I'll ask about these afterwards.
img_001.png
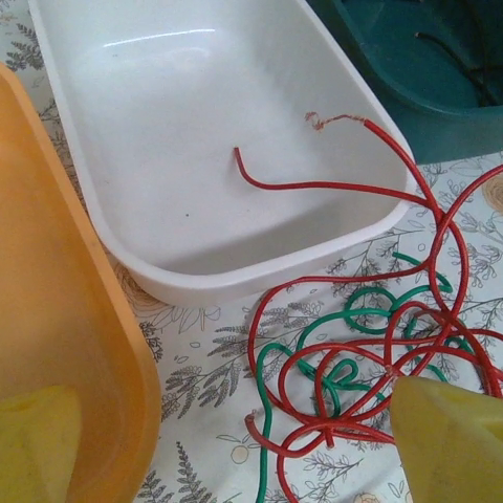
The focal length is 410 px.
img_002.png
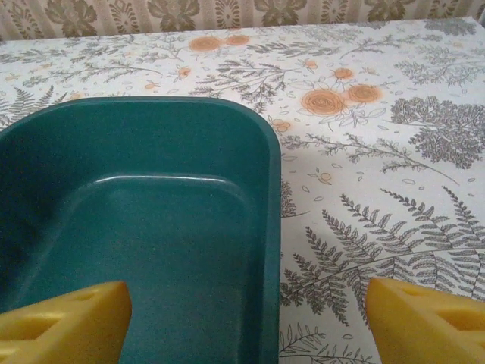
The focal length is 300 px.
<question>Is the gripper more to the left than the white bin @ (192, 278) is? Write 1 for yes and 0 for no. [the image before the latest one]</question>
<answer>0</answer>
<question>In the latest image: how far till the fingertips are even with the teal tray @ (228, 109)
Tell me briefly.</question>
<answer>Looks like 108 mm.</answer>
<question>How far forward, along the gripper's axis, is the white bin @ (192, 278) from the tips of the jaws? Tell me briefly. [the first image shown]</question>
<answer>74 mm along the approach axis.</answer>
